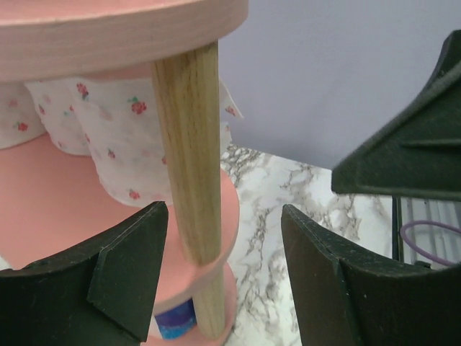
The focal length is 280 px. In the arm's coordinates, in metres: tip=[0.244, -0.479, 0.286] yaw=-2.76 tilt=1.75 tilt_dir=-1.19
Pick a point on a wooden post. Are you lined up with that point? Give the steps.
Wooden post: at (184, 78)
Where the gripper would land if lowered vertically: below the image
Gap right in the image ≈ -0.012 m
Gap up in the image ≈ 0.009 m
Image right, in the arm's axes = (cos(yaw), sin(yaw)) = (cos(-2.76), sin(-2.76)) = (-0.928, -0.372)
Image up, in the arm's axes = (-sin(yaw), cos(yaw)) = (0.372, -0.928)
Move = gap right × image right + gap up × image up = -0.012 × (-0.928, -0.372) + 0.009 × (0.372, -0.928) = (0.014, -0.004) m
Target = tip + move = (0.244, -0.479) + (0.014, -0.004) = (0.258, -0.483) m
Length of the move = √(0.014² + (-0.004)²) = 0.015 m
Lined up (within 0.02 m)? 0.015 < 0.02, so yes
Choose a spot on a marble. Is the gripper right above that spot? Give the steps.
Marble: at (269, 182)
Where the gripper would land if lowered vertically: below the image
Gap right in the image ≈ 0.081 m
Gap up in the image ≈ 0.314 m
Image right, in the arm's axes = (cos(yaw), sin(yaw)) = (cos(-2.76), sin(-2.76)) = (-0.928, -0.372)
Image up, in the arm's axes = (-sin(yaw), cos(yaw)) = (0.372, -0.928)
Move = gap right × image right + gap up × image up = 0.081 × (-0.928, -0.372) + 0.314 × (0.372, -0.928) = (0.042, -0.322) m
Target = tip + move = (0.244, -0.479) + (0.042, -0.322) = (0.286, -0.801) m
Length of the move = √(0.042² + (-0.322)²) = 0.325 m
Lined up (within 0.02 m)? 0.325 ≥ 0.02, so no
